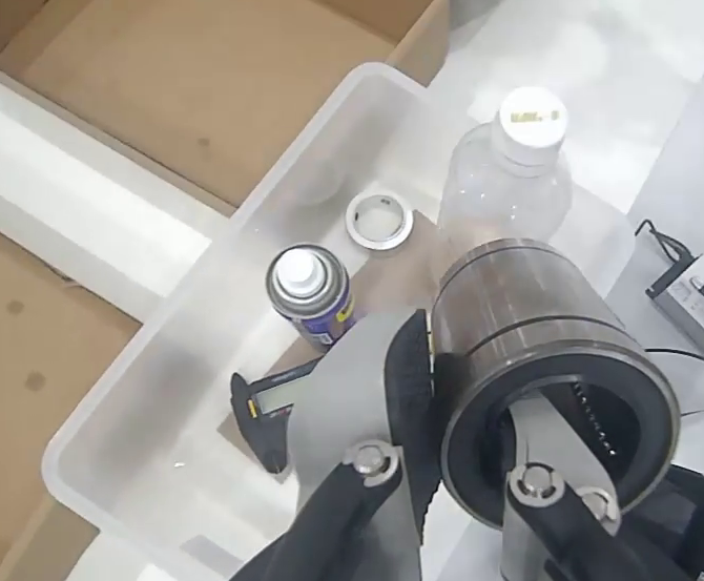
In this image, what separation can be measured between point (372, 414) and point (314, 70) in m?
0.395

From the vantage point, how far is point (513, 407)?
10.6 cm

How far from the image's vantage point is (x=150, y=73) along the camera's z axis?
455 millimetres

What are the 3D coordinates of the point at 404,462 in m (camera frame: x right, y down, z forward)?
(0.010, 0.036, 0.101)

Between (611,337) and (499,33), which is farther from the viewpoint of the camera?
(499,33)

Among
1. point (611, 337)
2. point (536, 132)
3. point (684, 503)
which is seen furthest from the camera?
point (684, 503)

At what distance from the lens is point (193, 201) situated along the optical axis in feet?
1.362

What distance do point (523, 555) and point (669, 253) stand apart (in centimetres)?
120.6

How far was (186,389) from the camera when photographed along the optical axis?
1.167ft

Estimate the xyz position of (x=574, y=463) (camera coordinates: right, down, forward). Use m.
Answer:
(0.043, 0.034, 0.090)

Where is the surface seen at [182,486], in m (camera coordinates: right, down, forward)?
(-0.115, 0.133, 0.351)

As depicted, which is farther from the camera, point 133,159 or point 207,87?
point 207,87

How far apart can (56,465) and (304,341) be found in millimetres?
163

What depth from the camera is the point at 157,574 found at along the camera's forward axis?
335 mm

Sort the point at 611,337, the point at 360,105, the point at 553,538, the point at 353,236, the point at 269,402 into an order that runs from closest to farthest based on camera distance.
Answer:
the point at 553,538, the point at 611,337, the point at 360,105, the point at 269,402, the point at 353,236

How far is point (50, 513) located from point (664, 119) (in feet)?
1.695

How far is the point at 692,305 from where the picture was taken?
962mm

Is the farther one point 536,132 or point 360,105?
point 360,105

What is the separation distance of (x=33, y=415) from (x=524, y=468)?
385 mm

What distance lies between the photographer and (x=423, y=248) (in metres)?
0.385

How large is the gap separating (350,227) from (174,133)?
0.161 metres

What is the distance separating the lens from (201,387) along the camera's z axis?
1.202ft

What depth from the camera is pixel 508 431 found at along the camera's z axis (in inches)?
4.18
